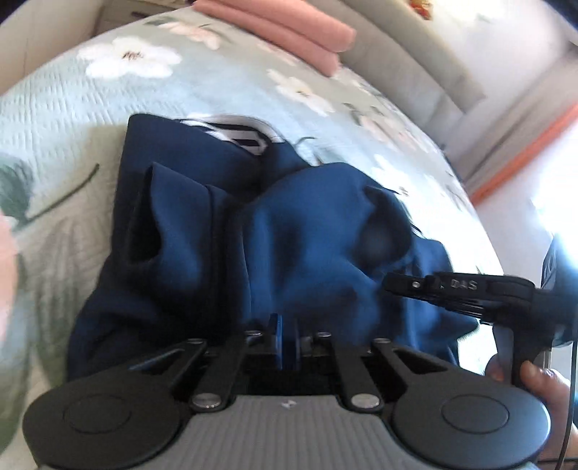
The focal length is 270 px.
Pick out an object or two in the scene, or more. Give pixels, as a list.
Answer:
- orange strip (523, 152)
- floral bedspread (65, 108)
- navy blue garment (224, 231)

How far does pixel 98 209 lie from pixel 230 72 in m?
0.380

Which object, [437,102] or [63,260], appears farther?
[437,102]

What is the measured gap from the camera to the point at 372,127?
2.375 ft

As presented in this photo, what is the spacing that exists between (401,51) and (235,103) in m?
1.465

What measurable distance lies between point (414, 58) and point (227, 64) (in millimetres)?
1439

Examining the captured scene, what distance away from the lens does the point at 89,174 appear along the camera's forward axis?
6.48 inches

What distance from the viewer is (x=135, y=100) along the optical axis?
23.0 centimetres

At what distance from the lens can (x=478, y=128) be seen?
1652 mm

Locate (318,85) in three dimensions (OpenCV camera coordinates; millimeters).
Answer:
(83, -489, 660)

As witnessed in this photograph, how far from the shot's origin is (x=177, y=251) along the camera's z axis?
0.469 ft

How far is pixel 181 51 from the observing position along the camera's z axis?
0.350 metres

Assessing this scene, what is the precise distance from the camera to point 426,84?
4.268 feet

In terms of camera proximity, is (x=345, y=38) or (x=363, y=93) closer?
(x=345, y=38)

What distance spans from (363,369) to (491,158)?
7.827 ft

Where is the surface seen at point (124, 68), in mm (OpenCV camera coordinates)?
(-223, -253, 246)

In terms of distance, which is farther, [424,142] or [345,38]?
[424,142]

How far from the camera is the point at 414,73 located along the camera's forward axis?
1.248 m
